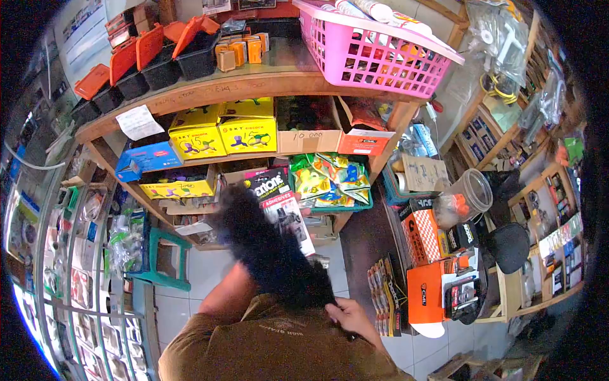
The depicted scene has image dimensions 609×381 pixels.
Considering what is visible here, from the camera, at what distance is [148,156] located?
18.60 inches

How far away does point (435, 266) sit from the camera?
18.98 inches

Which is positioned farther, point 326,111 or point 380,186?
point 380,186

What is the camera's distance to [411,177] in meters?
0.596

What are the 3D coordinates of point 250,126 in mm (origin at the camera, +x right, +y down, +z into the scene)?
(-123, -176, 480)

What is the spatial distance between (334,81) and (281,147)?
29.2 cm

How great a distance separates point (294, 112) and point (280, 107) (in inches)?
2.52

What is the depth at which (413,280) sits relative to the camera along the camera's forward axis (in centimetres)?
53.8

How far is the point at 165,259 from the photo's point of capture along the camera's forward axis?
108.8 centimetres

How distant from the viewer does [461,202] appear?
1.679 feet

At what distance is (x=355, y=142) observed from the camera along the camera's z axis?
54.1 cm

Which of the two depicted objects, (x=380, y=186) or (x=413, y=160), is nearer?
(x=413, y=160)

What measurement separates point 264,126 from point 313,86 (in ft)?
0.590

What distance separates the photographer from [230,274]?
1.104ft

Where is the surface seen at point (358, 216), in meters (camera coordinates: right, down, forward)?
(0.349, 0.128, 1.066)

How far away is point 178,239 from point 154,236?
0.829ft

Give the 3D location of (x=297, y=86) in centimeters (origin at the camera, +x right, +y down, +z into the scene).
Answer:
(0.2, -22.1, 35.8)

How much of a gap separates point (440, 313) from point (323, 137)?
2.157 feet

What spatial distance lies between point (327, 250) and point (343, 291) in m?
0.338

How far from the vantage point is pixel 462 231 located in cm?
45.4
